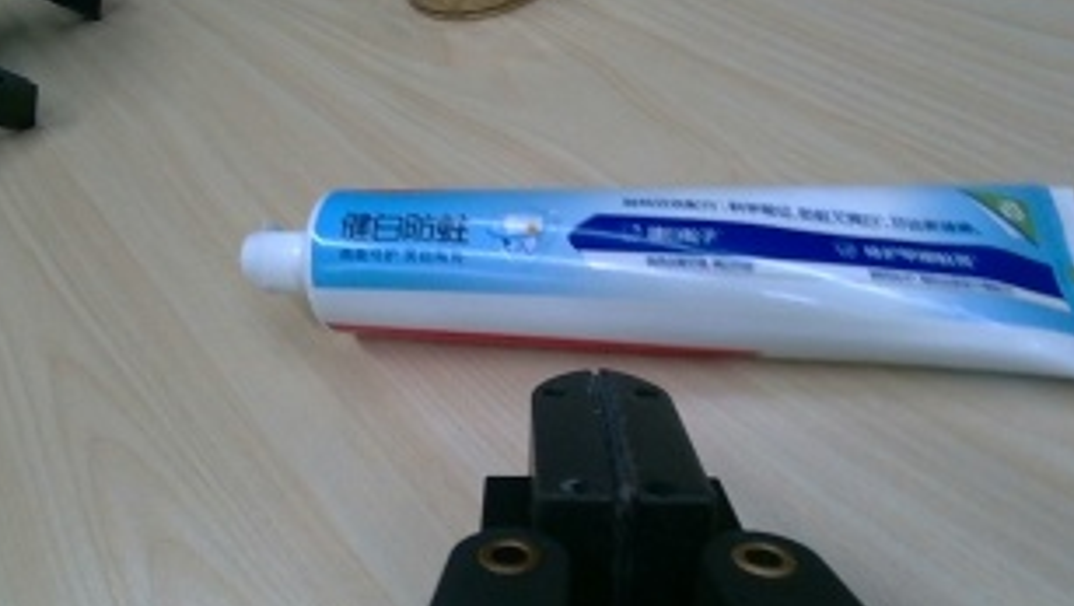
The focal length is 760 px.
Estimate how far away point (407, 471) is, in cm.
18.5
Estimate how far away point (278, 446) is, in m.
0.197
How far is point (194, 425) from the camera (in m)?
0.207
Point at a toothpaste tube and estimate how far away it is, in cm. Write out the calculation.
Location: (935, 274)
Edge pixels: (688, 348), (699, 191)
Size in pixels = sqrt((699 - 688)^2 + (348 - 191)^2) = 157 px
True size: about 3.8 cm
Distance from the camera = focal length * true size / size in pixels = 760 * 3.8 / 157 = 18.4 cm
